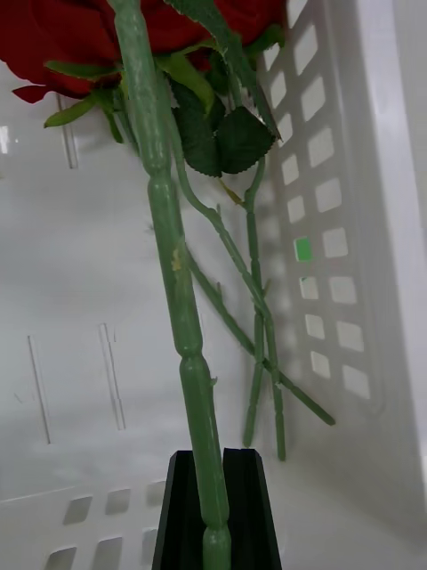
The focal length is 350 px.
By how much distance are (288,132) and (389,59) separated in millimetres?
75

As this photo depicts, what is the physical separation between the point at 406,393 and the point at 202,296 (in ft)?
0.429

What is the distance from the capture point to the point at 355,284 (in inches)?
6.86

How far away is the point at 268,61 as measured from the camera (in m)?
0.223

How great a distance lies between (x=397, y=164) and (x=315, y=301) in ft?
0.319

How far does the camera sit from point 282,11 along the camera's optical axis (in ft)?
0.635

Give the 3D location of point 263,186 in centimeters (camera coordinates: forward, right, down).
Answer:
(24.0, 3.8, -6.8)

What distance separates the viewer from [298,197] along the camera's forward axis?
0.708 feet

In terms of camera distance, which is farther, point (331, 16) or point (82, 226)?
point (82, 226)

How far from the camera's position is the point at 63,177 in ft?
0.743

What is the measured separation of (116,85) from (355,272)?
174 mm

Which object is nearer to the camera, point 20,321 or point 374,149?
point 374,149

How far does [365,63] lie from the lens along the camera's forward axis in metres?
0.143

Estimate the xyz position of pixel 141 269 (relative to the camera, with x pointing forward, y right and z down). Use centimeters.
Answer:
(23.3, -4.5, -1.1)

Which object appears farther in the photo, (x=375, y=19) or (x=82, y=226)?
(x=82, y=226)

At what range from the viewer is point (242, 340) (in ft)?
0.778

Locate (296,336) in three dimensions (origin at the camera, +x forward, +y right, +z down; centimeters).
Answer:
(24.6, 6.2, 3.5)

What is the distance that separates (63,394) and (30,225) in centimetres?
11.3

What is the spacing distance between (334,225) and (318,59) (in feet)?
0.269

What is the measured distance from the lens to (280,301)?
245mm

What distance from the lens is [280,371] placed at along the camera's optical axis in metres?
0.244
